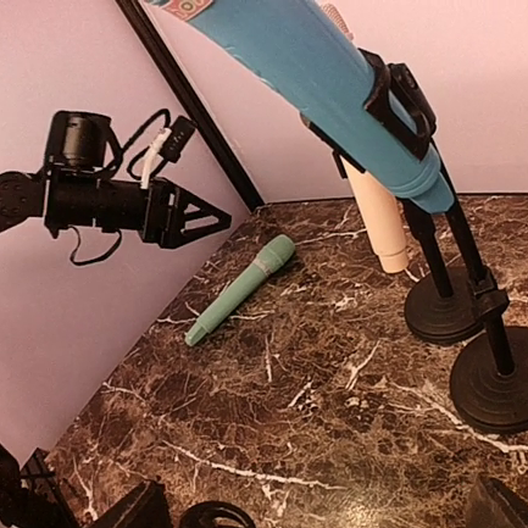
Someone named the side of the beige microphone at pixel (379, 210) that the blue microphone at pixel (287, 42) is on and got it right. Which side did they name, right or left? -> left
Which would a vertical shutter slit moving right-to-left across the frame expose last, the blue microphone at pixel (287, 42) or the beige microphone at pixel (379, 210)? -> the blue microphone
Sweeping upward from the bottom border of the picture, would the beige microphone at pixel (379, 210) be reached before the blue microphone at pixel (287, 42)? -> yes
